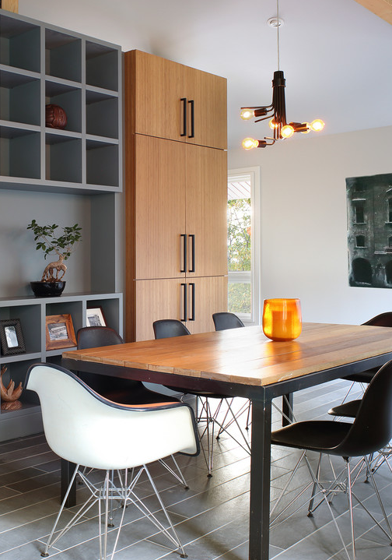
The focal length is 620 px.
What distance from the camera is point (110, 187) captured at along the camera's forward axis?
4.70 metres

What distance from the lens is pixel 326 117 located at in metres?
6.69

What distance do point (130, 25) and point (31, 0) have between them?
829 millimetres

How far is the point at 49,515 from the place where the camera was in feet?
9.30

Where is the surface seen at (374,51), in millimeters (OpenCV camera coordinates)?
(1597, -2046, 5484)

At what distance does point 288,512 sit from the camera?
9.34 feet

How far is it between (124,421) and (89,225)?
309cm

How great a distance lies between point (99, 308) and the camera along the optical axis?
189 inches

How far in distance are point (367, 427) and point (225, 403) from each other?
3.02 metres

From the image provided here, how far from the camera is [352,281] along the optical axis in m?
6.81

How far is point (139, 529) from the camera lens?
2.69 m

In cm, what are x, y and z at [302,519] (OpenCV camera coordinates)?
(48, 107, 277)

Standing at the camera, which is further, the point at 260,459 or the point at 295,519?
the point at 295,519

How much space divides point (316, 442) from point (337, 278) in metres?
4.61

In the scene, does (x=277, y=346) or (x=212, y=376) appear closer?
(x=212, y=376)

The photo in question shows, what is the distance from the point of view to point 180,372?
8.01ft

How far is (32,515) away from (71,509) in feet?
0.56

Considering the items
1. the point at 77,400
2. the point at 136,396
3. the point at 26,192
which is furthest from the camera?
the point at 26,192

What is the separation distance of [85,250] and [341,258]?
10.2ft

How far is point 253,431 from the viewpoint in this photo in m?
2.28

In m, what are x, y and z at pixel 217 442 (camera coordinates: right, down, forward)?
(0.14, 1.05, 4.01)

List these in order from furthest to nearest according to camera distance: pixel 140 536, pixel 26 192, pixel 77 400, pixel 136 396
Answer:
pixel 26 192
pixel 136 396
pixel 140 536
pixel 77 400

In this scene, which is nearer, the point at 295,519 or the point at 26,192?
the point at 295,519
